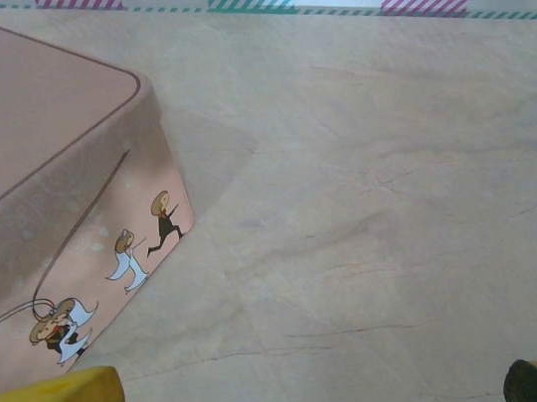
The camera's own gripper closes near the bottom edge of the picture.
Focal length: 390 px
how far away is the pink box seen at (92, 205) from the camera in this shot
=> 146 millimeters
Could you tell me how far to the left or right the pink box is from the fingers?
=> 83 millimeters to the left
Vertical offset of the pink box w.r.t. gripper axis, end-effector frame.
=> 19 millimeters up
